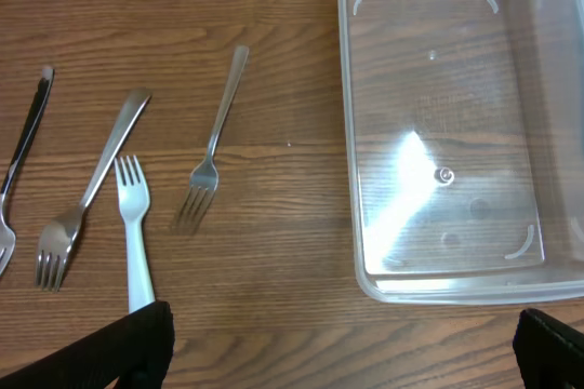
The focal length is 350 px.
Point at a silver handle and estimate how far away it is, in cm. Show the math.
Position in the image: (140, 95)
Opposite edges: (82, 197), (143, 88)
Span in pixels = sqrt((143 - 82)^2 + (197 - 88)^2) = 125 px
Physical span ≈ 10.9 cm
Distance = focal length * physical span / span in pixels = 350 * 10.9 / 125 = 30.5 cm
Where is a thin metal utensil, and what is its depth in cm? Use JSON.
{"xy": [60, 232], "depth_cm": 28.2}
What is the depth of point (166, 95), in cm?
31.8
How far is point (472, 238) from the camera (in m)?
0.303
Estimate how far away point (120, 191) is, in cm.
29.4
